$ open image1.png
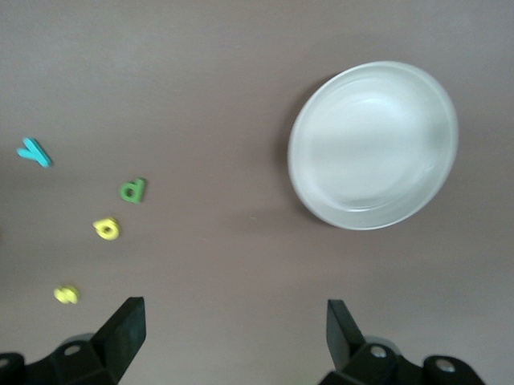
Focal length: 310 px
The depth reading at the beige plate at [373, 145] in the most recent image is 378 mm.
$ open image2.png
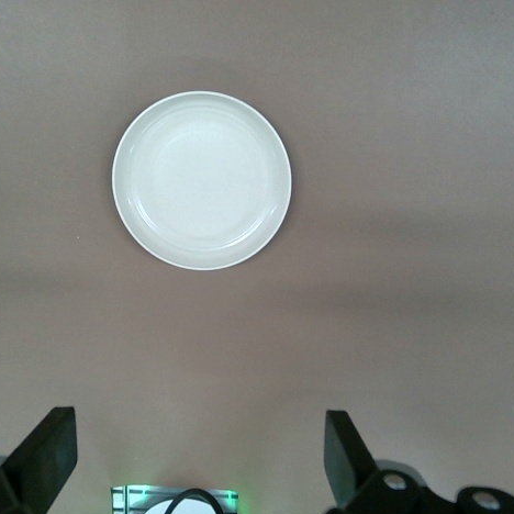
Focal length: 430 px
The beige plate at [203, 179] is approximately 198 mm in width.
